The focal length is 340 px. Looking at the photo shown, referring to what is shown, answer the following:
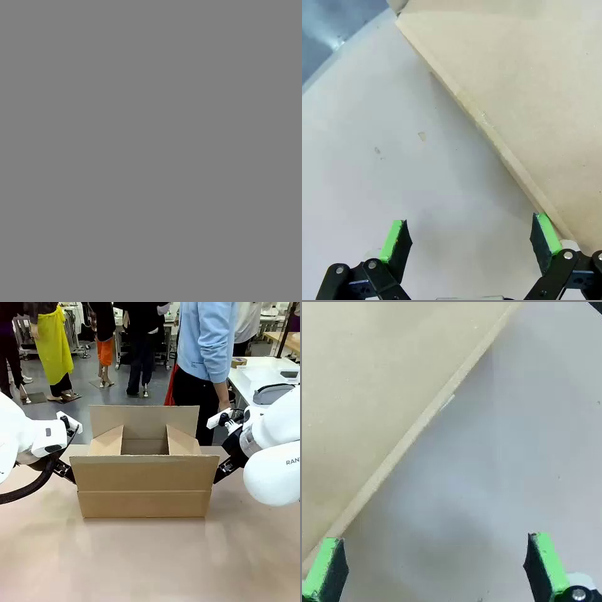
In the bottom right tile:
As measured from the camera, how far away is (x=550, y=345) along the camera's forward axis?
30.4 cm

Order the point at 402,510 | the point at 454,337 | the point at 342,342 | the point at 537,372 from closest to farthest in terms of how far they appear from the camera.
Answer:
1. the point at 342,342
2. the point at 454,337
3. the point at 402,510
4. the point at 537,372

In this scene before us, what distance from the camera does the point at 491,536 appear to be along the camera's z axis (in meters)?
0.27

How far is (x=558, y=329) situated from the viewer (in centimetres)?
30.9

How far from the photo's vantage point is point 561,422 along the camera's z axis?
0.964 ft

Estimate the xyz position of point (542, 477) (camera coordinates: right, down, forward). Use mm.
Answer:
(77, 21, 282)

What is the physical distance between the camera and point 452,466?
0.27 m

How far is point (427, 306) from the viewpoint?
5.89 inches

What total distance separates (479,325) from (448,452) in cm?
12.1

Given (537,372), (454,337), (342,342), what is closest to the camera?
(342,342)

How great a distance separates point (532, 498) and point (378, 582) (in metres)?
0.14

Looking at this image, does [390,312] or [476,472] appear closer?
[390,312]

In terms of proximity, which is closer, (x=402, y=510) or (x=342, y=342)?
(x=342, y=342)

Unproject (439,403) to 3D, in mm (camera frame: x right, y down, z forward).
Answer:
(-6, -23, 164)

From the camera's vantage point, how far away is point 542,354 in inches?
11.82

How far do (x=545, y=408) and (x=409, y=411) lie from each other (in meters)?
0.17

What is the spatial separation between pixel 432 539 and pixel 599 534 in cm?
15.4

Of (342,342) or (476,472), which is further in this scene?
(476,472)

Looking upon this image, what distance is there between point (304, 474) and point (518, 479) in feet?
0.61

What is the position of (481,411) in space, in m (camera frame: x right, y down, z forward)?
(0.025, -0.033, 0.279)

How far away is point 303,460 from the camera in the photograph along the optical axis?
0.13 metres

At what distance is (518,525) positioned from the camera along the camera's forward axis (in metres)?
0.27

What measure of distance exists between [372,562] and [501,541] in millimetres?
102
